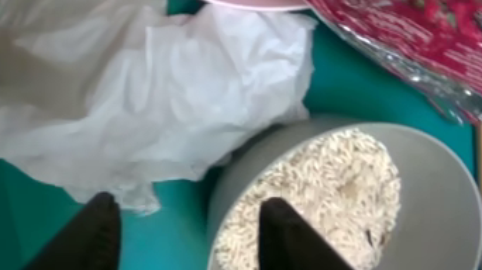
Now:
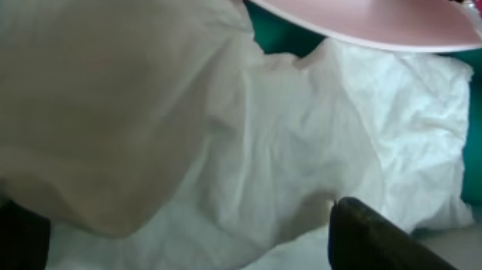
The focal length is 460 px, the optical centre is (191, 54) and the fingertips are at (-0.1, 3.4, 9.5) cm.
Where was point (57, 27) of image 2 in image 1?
out of view
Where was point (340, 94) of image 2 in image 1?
[212, 39]
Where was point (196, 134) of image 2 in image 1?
[119, 61]
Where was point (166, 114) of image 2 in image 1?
[104, 50]
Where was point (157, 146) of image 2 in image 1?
[99, 69]
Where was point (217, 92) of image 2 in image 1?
[134, 37]
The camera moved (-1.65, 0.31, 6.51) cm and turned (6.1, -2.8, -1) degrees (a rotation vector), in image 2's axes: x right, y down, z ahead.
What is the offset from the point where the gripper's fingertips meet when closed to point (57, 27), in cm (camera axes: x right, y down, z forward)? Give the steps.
Same point in image 1: out of view, so can't triangulate
Depth by eye ≈ 10.0 cm
Right of the camera = (x - centre x) × depth / focal length = (57 - 191) × 10.0 / 460 = -2.9 cm
Down from the camera = (y - centre y) × depth / focal length = (27 - 54) × 10.0 / 460 = -0.6 cm
From the fingertips = (right, down, depth) - fingertips = (-2.9, -0.6, 10.0) - (-0.1, 3.4, 9.5) = (-2.8, -4.0, 0.5) cm
Would closing now pinch that exact spot? no
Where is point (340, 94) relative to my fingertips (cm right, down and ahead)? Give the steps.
Same point in image 1: (212, 39)
Lens distortion: small
Without the rotation = (212, 39) rotated by (-6.1, 2.8, 1) degrees = (235, 89)
Shift in x = 235 - 340 = -105 px
Pixels from centre = 235 - 191 = 44 px
Depth = (focal length × move right - pixels from centre × move ahead) / shift = (460 × (-1.65) - 44 × 6.51) / (-105) = (-759 - 286.44) / (-105) = -1045.44 / (-105) = 10.0 cm
Right of the camera = (x - centre x) × depth / focal length = (340 - 191) × 10.0 / 460 = 3.2 cm
Down from the camera = (y - centre y) × depth / focal length = (94 - 54) × 10.0 / 460 = 0.9 cm
From the fingertips = (right, down, depth) - fingertips = (3.2, 0.9, 10.0) - (-0.1, 3.4, 9.5) = (3.3, -2.5, 0.5) cm
Would closing now pinch that exact spot? no
